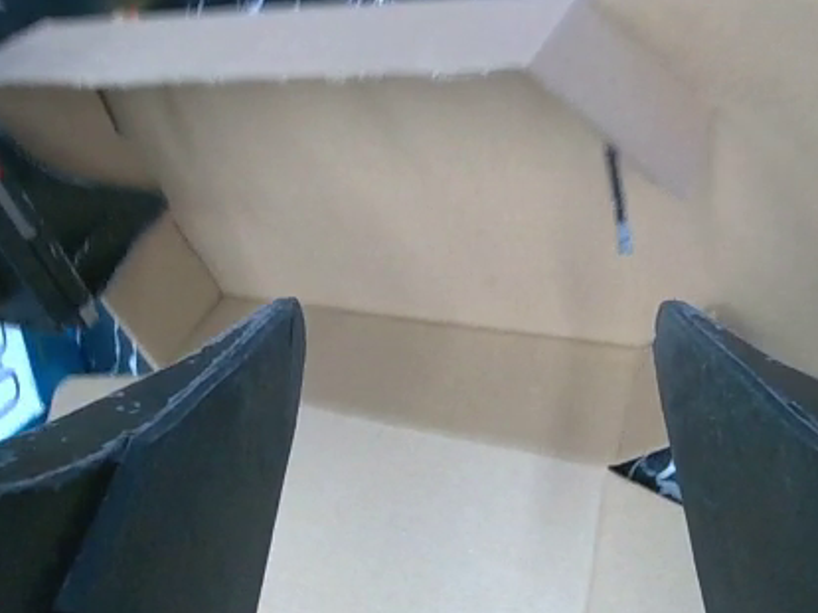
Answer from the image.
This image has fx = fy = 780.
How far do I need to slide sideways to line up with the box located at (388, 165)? 4.0 centimeters to the left to line up with the box located at (388, 165).
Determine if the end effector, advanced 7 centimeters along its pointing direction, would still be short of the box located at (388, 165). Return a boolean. true
